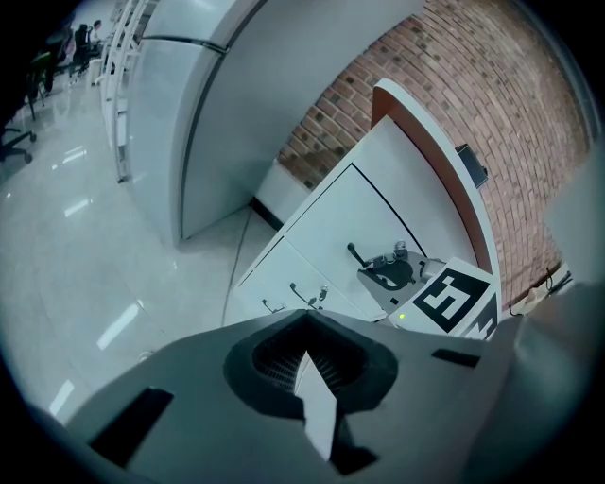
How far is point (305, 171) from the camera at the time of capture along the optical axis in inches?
28.89

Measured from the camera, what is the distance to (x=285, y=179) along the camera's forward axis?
76.6 centimetres

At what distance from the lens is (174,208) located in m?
0.345

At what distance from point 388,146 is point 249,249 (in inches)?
29.23

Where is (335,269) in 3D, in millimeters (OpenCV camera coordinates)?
(65, 60, 284)

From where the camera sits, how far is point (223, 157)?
0.383 metres

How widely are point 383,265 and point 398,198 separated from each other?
104 millimetres

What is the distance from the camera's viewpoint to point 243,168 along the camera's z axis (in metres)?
0.535

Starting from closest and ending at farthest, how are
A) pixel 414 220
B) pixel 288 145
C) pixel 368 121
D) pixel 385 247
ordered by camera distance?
1. pixel 414 220
2. pixel 385 247
3. pixel 368 121
4. pixel 288 145

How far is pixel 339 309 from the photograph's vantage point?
1.115 ft

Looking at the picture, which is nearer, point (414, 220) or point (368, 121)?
point (414, 220)

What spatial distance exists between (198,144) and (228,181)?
0.838 feet

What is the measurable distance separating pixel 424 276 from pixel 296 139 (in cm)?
79.9

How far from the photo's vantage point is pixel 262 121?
381 mm

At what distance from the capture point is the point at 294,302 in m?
0.400

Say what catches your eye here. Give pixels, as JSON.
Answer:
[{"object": "brick wall", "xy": [454, 113]}]

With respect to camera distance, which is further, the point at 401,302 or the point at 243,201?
the point at 243,201

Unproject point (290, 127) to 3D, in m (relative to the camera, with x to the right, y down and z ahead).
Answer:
(-0.057, -0.507, 0.541)
